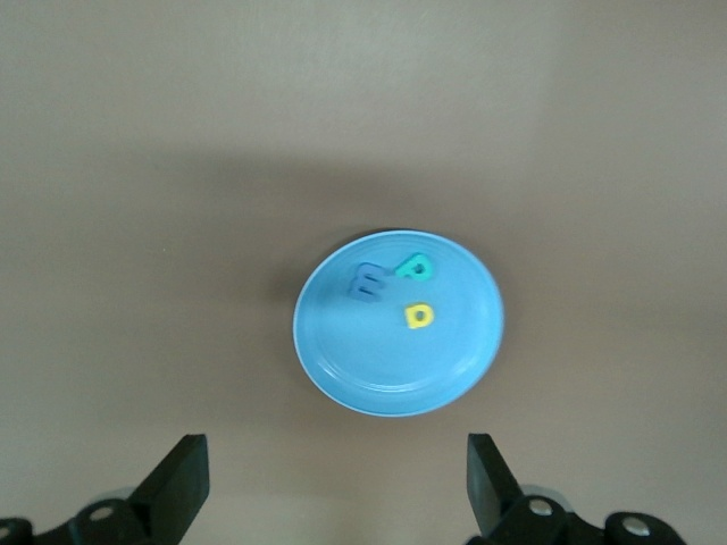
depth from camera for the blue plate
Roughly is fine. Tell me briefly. In camera coordinates, the blue plate has a depth of 44 cm.
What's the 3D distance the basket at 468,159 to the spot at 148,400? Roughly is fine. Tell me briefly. I'd need a view that shows the basket, and this one doesn't.
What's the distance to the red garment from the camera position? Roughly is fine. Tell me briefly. The camera can't see the red garment from here.
